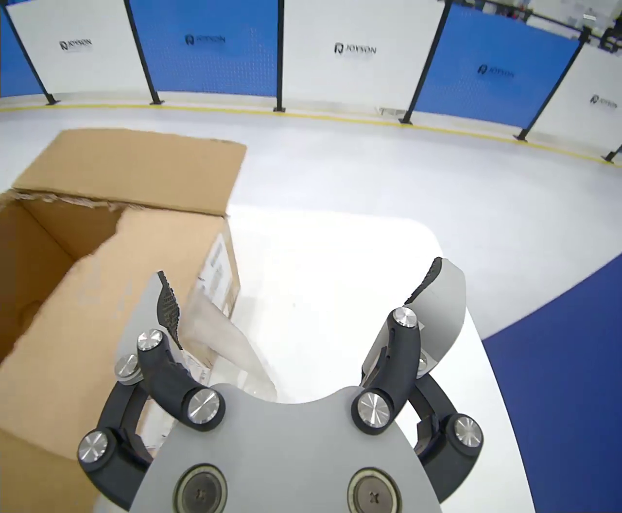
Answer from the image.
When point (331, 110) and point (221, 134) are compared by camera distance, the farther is point (331, 110).
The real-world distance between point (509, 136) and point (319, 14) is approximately eight feet.
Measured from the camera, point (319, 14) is seven feet away.
